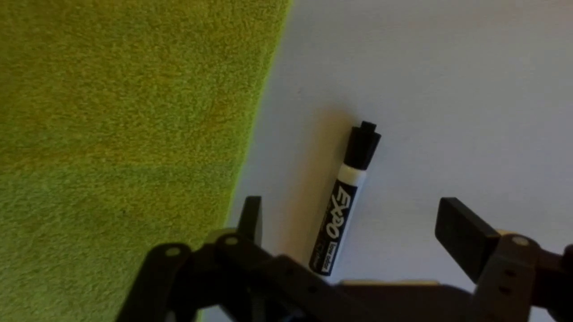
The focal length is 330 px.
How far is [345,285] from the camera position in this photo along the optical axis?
0.096 m

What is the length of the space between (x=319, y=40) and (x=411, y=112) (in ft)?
0.259

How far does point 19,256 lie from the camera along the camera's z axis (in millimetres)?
190

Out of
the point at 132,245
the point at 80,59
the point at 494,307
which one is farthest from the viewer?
the point at 132,245

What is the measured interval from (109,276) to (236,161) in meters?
0.108

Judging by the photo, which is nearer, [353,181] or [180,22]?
[180,22]

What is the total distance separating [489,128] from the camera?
0.233 metres

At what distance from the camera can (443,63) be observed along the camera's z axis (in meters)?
0.211

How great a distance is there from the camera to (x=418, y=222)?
9.76 inches

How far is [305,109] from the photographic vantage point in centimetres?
20.2

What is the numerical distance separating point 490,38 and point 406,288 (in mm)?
192

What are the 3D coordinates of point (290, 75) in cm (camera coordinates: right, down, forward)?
(0.2, -5.1, 19.3)

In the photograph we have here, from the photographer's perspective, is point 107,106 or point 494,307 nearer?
point 494,307

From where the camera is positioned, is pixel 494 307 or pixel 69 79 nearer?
pixel 494 307

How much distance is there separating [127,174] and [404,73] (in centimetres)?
17.8

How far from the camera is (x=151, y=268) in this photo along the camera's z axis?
99mm

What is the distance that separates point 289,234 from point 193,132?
0.314 feet

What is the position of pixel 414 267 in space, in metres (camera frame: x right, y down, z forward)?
(0.101, 0.083, 0.262)

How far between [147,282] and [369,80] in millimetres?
167

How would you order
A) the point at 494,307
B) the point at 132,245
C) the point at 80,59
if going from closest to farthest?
1. the point at 494,307
2. the point at 80,59
3. the point at 132,245

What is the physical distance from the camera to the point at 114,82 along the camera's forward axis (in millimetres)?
171

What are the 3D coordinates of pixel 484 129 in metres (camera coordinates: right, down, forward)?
(0.139, -0.024, 0.232)

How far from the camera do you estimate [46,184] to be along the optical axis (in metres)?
0.179
